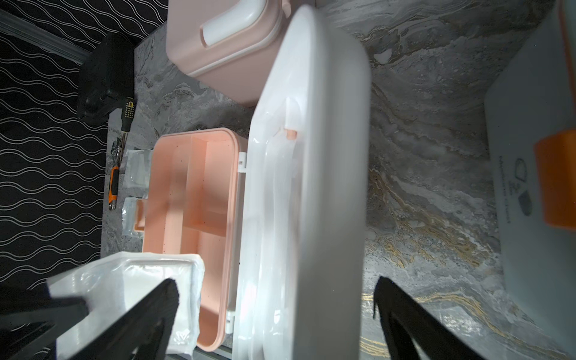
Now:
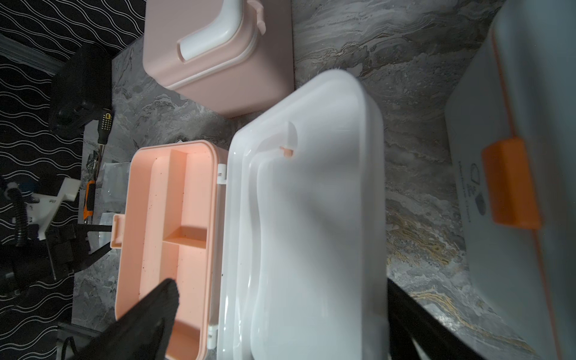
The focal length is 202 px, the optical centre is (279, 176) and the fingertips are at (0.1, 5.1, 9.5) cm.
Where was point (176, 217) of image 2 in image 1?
[196, 204]
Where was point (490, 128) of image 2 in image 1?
[548, 118]
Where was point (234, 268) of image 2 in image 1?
[251, 257]
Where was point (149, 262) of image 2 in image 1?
[169, 247]
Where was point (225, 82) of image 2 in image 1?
[247, 69]
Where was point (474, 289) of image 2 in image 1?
[508, 294]
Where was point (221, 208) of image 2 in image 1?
[241, 197]
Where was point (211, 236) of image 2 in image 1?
[230, 224]
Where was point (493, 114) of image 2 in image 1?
[553, 102]
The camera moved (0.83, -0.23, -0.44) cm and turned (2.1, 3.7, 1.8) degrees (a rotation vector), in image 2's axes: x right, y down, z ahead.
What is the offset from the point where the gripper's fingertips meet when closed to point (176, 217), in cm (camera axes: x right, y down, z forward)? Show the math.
Match in image 1: (196, 204)
Lens distortion: small
Without the rotation = (196, 204) rotated by (-2.1, -3.7, -1.8) degrees = (181, 215)
Parallax in x = 181 - 176 = 5 px, too small to triangulate
Estimated depth ≈ 27.1 cm
Right of the camera ≈ -13.7 cm
Down from the camera ≈ 5.2 cm
Offset = (right, down, depth) - fingertips = (-13.7, 5.2, 27.1) - (0.1, 5.1, 9.5) = (-13.8, 0.1, 17.6) cm
Between the fingers? no
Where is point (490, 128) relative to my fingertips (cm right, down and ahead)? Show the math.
Match in image 1: (548, 118)
Lens distortion: small
Without the rotation = (548, 118) rotated by (-2.1, -3.7, -1.8) degrees = (511, 123)
Parallax in x = 511 - 490 = 21 px
Pixels from centre = 511 - 279 = 232 px
Depth = (focal length × move right - pixels from centre × move ahead) / parallax = (202 × 0.83 - 232 × (-0.44)) / 21 = (167.66 - (-102.08)) / 21 = 269.74 / 21 = 12.8 cm
Right of the camera ≈ 13.5 cm
Down from the camera ≈ -2.9 cm
Offset = (right, down, depth) - fingertips = (13.5, -2.9, 12.8) - (0.1, 5.1, 9.5) = (13.4, -8.0, 3.3) cm
Between the fingers? no
